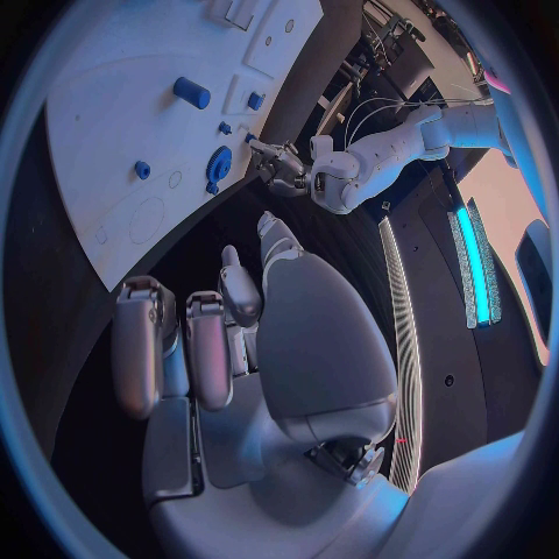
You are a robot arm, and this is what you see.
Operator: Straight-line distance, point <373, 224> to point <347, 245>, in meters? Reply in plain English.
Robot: The vector from point <373, 224> to point <347, 245> has a length of 1.254 m.
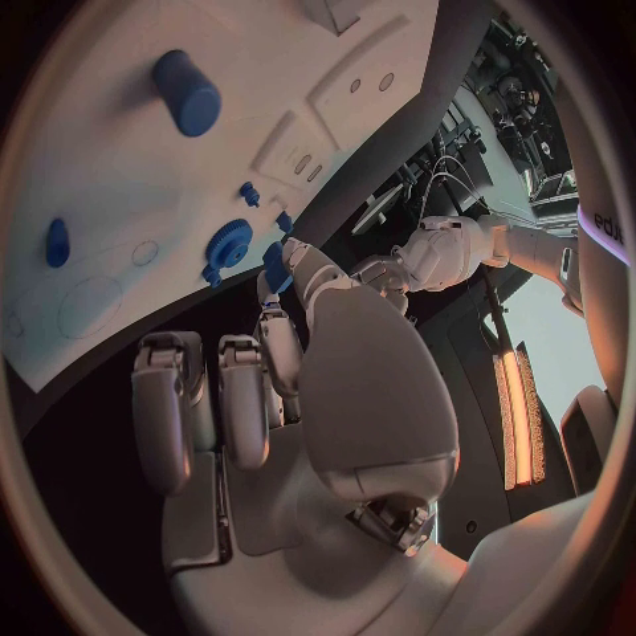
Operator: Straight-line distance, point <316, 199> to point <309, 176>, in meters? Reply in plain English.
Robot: The vector from point <316, 199> to point <309, 176> has a length of 0.104 m.
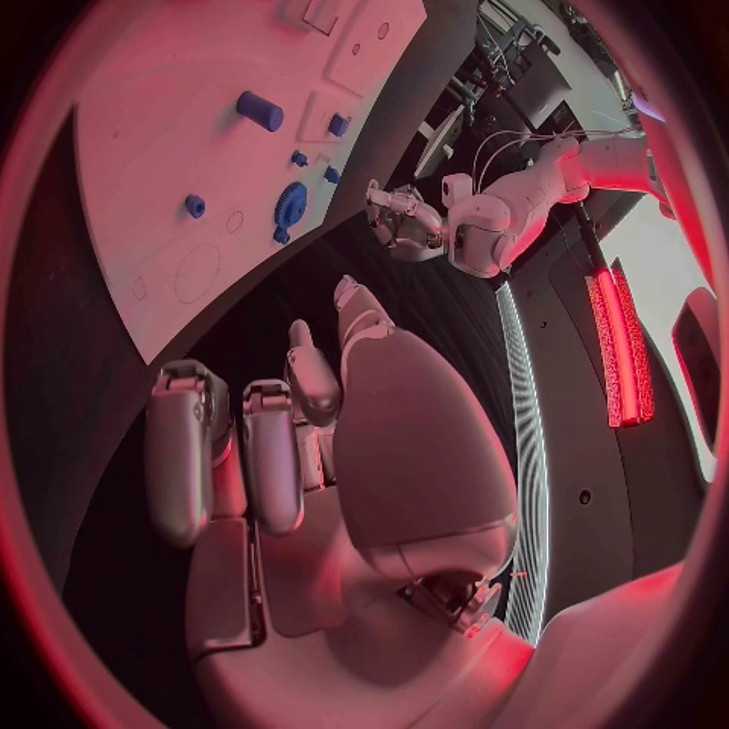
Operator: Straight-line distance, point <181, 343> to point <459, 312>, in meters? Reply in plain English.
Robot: The vector from point <181, 343> to point <459, 312> has a length of 1.682 m.
